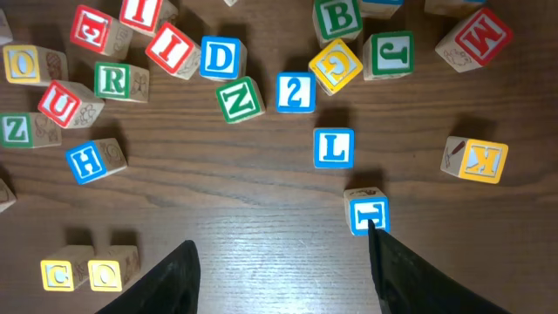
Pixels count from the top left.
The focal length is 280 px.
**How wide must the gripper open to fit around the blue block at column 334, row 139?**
31 mm

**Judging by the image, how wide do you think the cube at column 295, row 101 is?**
29 mm

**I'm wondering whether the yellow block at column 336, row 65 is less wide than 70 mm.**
yep

